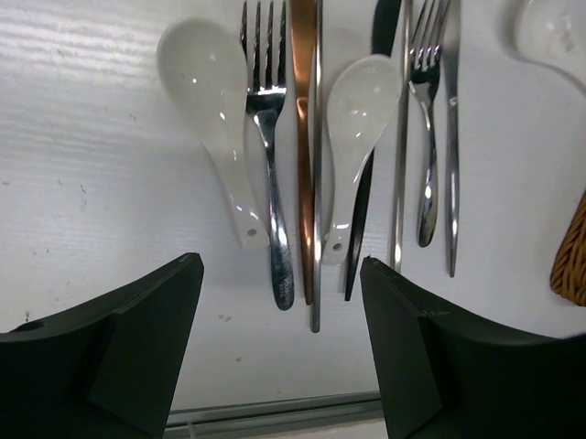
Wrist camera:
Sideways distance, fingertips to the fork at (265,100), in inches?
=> 0.4 left
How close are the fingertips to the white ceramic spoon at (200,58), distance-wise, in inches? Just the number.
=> 4.5
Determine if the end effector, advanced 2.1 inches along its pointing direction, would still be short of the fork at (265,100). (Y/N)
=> Y
